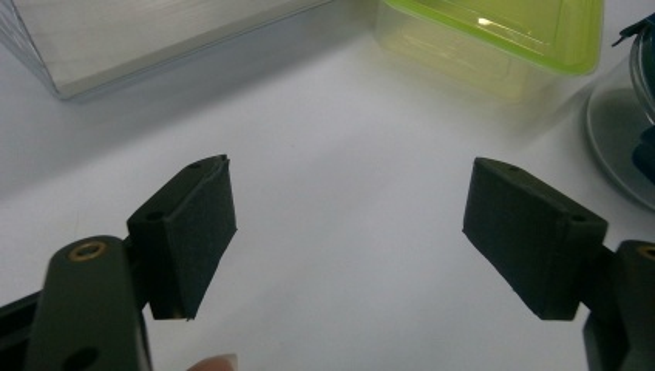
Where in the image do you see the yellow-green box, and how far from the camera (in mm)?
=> x=493, y=39, 208 millimetres
